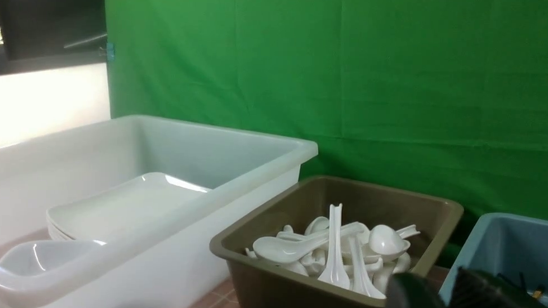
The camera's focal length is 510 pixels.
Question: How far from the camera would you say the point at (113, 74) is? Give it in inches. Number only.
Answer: 38.9

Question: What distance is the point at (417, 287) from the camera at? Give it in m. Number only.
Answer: 0.101

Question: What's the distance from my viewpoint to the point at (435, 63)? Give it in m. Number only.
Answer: 0.664

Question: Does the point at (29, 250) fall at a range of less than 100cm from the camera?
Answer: yes

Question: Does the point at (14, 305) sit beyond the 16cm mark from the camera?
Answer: yes

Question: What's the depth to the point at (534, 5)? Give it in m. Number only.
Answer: 0.591

